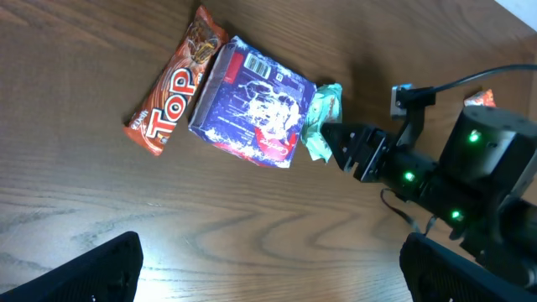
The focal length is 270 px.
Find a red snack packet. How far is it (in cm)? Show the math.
Pixel: (153, 122)
Opposite edges: (140, 144), (215, 23)
Apparent span = sqrt((215 - 140)^2 + (144 - 23)^2) = 142 px
True span: about 17.0 cm
Distance = focal length * true span / apparent span = 270 * 17.0 / 142 = 32.3 cm
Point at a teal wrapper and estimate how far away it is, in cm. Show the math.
Pixel: (325, 107)
Opposite edges: (312, 157), (333, 84)
Apparent span = sqrt((333 - 312)^2 + (157 - 84)^2) = 76 px
True span: about 11.0 cm
Distance = focal length * true span / apparent span = 270 * 11.0 / 76 = 39.1 cm
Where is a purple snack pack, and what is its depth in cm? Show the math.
Pixel: (252, 106)
Opposite edges: (207, 82), (302, 124)
Apparent span = sqrt((302 - 207)^2 + (124 - 82)^2) = 104 px
True span: about 12.6 cm
Distance = focal length * true span / apparent span = 270 * 12.6 / 104 = 32.7 cm
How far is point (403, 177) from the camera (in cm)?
31.2
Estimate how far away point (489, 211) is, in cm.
24.2
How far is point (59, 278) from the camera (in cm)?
6.3
